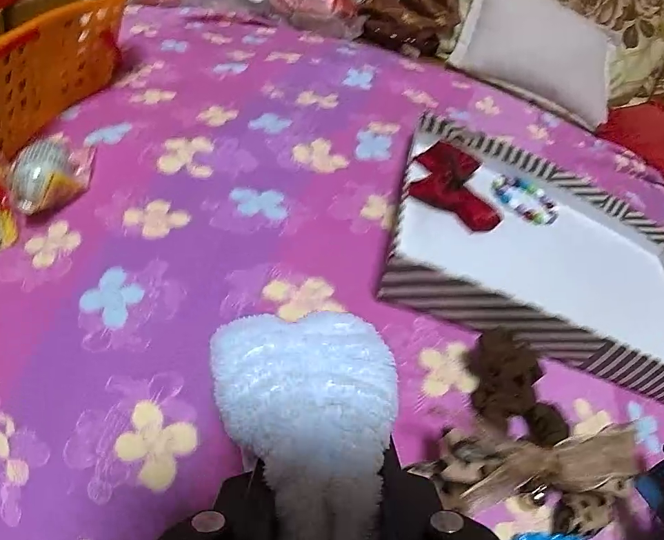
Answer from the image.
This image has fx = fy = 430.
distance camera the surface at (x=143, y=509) approximately 5.6 inches
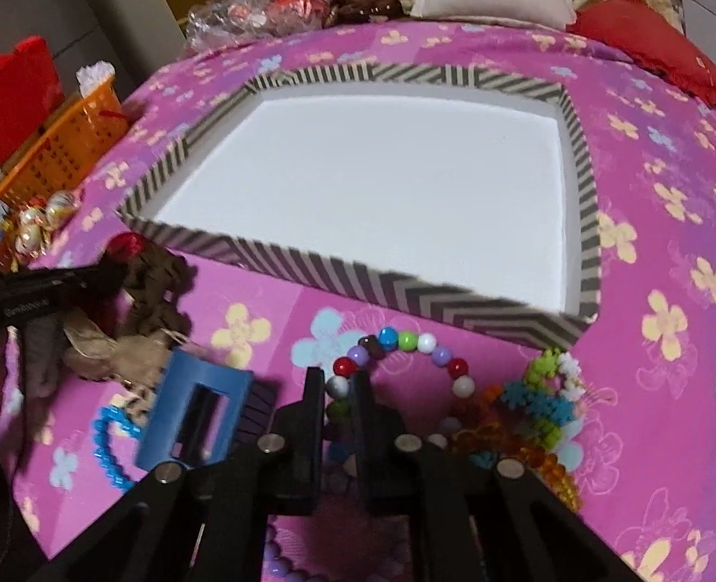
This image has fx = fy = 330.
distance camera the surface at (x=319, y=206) approximately 8.5 inches
